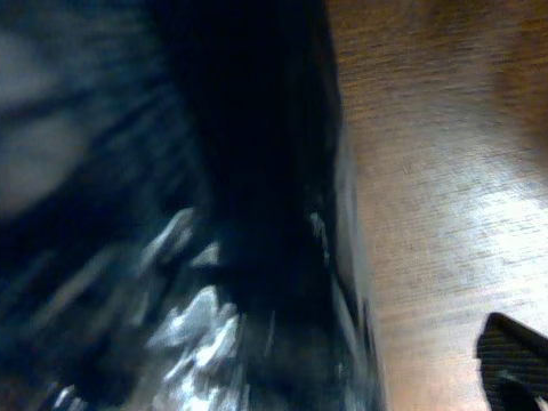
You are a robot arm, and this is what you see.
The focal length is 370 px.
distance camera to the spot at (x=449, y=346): 15cm
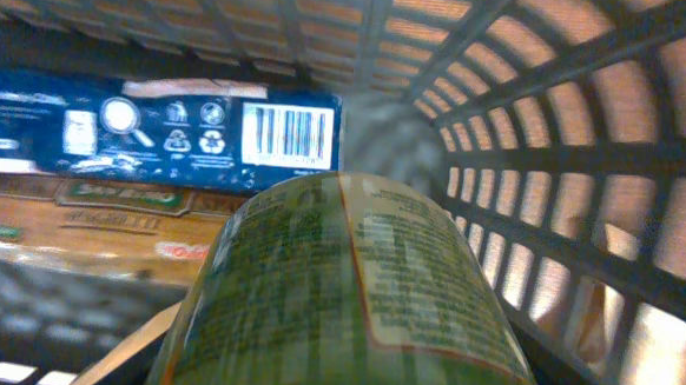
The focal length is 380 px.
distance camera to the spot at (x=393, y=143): 28cm
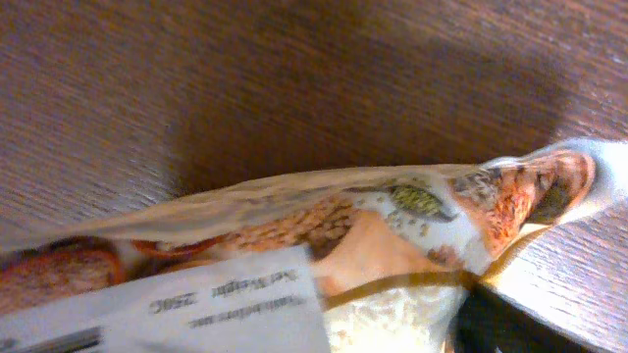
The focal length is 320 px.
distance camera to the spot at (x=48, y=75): 8cm
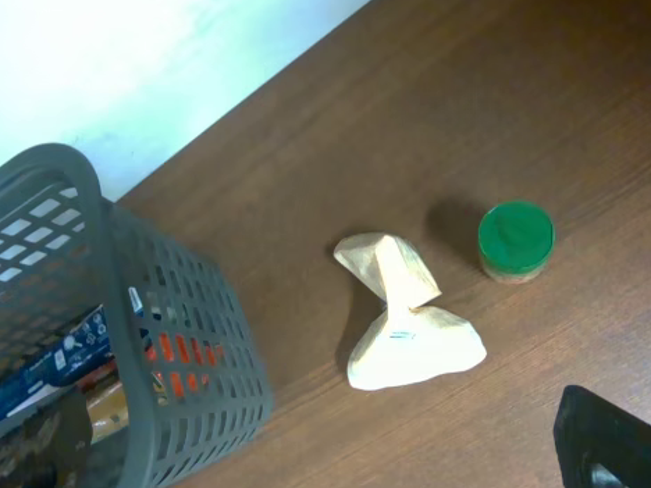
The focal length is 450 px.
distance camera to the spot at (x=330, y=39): 65cm
